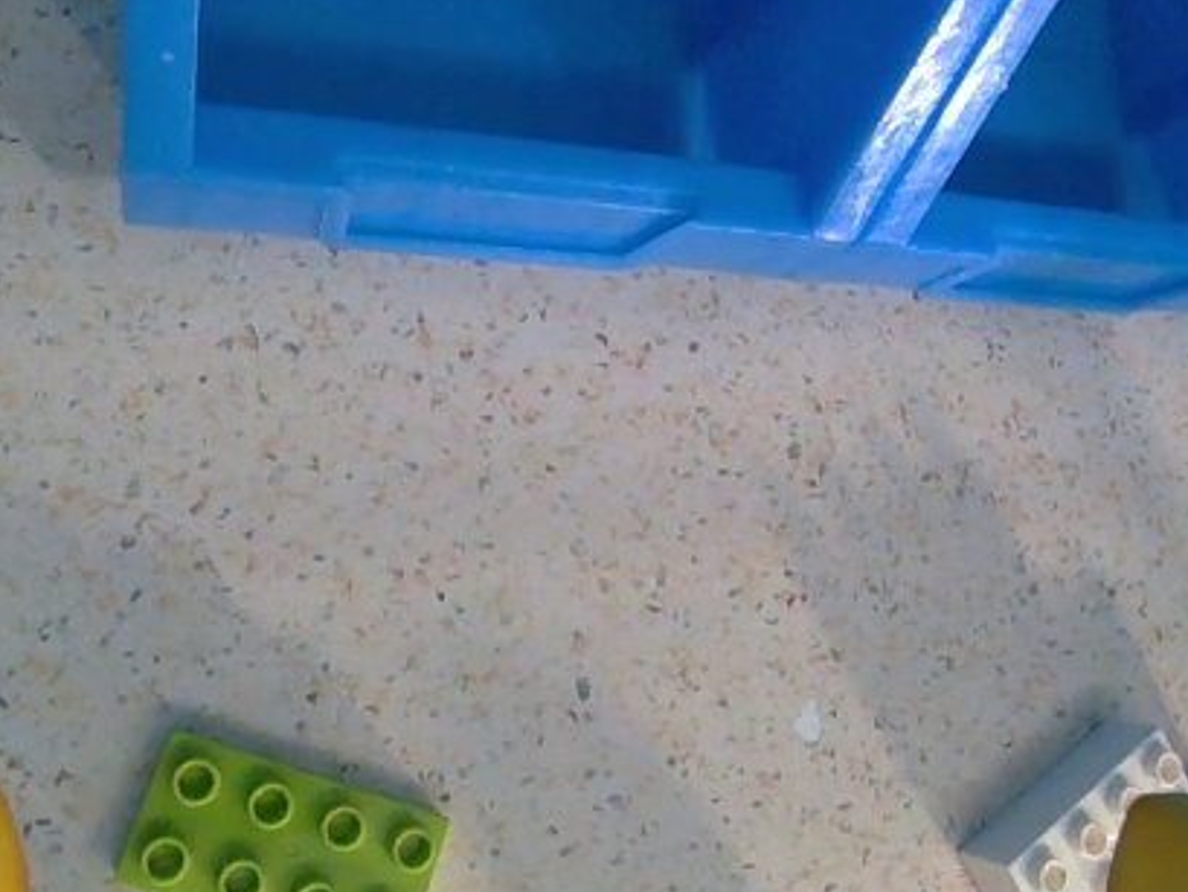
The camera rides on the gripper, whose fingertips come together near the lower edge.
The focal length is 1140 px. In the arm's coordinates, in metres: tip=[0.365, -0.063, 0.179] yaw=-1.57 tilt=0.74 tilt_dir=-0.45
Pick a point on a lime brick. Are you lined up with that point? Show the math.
Lime brick: pixel (280, 841)
Spot straight below the gripper: (285, 719)
Offset right in the picture ~ -0.001 m
Offset up in the picture ~ -0.024 m
Picture right, in the arm's axes = (cos(yaw), sin(yaw)) = (cos(-1.57), sin(-1.57)) = (0.001, -1.000)
Picture up, in the arm's axes = (-sin(yaw), cos(yaw)) = (1.000, 0.001)
Move = offset right * picture right + offset up * picture up = -0.001 * (0.001, -1.000) + (-0.024) * (1.000, 0.001) = (-0.024, 0.001) m
Goal = tip + move = (0.365, -0.063) + (-0.024, 0.001) = (0.341, -0.062) m
Length of the move = sqrt((-0.024)**2 + 0.001**2) = 0.024 m
Lined up (within 0.02 m)? 0.024 >= 0.02, so no
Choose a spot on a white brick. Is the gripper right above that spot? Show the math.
White brick: pixel (1081, 835)
Spot straight below the gripper: (285, 719)
Offset right in the picture ~ 0.199 m
Offset up in the picture ~ -0.031 m
Picture right, in the arm's axes = (cos(yaw), sin(yaw)) = (cos(-1.57), sin(-1.57)) = (0.001, -1.000)
Picture up, in the arm's axes = (-sin(yaw), cos(yaw)) = (1.000, 0.001)
Move = offset right * picture right + offset up * picture up = 0.199 * (0.001, -1.000) + (-0.031) * (1.000, 0.001) = (-0.031, -0.199) m
Goal = tip + move = (0.365, -0.063) + (-0.031, -0.199) = (0.334, -0.262) m
Length of the move = sqrt((-0.031)**2 + (-0.199)**2) = 0.201 m
Lined up (within 0.02 m)? 0.201 >= 0.02, so no
